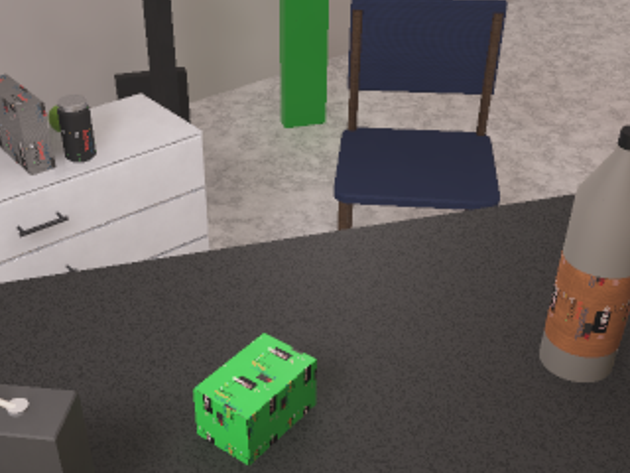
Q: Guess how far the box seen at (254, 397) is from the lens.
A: approximately 90.4cm
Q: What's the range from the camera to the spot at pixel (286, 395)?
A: approximately 92.9cm
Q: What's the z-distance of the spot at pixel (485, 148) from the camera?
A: approximately 250.6cm
